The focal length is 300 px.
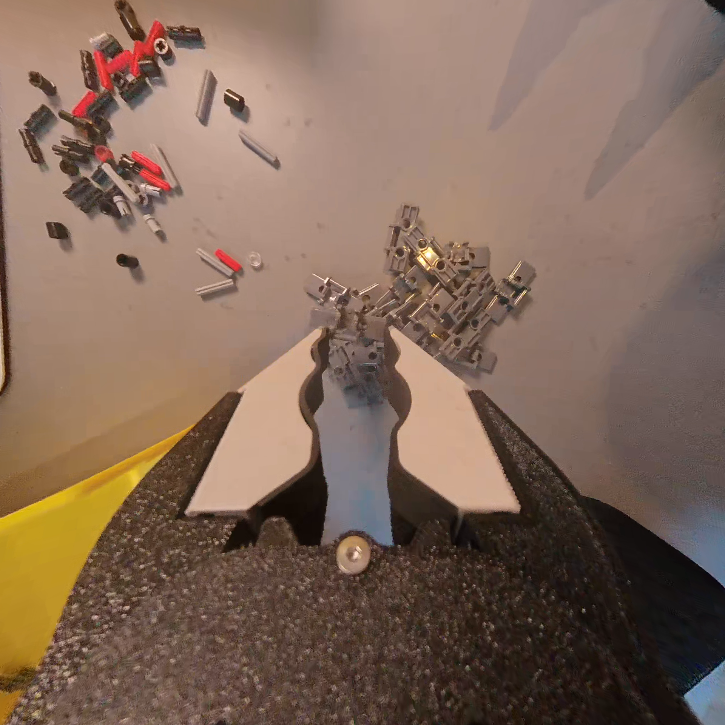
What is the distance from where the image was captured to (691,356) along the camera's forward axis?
0.655 ft

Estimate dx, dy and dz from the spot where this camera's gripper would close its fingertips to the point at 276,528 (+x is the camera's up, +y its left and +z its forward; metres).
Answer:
(-0.046, 0.017, -0.094)

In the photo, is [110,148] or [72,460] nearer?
[110,148]

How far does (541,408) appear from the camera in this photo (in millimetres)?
206

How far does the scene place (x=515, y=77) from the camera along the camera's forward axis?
0.560ft

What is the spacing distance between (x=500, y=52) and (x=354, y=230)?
4.86 inches

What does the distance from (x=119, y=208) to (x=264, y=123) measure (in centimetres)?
9.8

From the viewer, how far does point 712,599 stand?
8.26 inches

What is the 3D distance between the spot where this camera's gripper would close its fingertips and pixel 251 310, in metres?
0.084

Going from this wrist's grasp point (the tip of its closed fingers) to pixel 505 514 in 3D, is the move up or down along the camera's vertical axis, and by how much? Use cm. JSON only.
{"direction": "down", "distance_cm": 4.6}

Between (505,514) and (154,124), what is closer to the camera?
(505,514)

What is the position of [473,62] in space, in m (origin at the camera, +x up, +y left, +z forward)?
(0.167, -0.062, 0.169)

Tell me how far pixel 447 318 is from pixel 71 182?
23.7 centimetres

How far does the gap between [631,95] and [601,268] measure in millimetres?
94

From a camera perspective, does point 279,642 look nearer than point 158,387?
Yes

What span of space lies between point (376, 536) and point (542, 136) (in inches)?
11.01

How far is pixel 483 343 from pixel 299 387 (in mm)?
144

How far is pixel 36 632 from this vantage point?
0.762 feet

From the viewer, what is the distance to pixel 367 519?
221mm

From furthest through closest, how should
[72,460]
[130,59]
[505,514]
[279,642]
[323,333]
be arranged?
[72,460]
[130,59]
[323,333]
[505,514]
[279,642]

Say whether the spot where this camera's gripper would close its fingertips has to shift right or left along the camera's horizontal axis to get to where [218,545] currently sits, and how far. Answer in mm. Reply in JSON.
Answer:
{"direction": "left", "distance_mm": 27}

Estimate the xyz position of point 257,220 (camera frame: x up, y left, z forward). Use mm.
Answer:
(86, 64, 184)

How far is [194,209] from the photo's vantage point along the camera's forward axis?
182 mm

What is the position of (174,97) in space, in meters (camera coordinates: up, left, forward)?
(0.149, 0.106, 0.171)

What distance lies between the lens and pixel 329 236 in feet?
0.610

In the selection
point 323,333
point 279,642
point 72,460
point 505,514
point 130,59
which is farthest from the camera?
point 72,460

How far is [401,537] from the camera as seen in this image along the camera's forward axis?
223mm
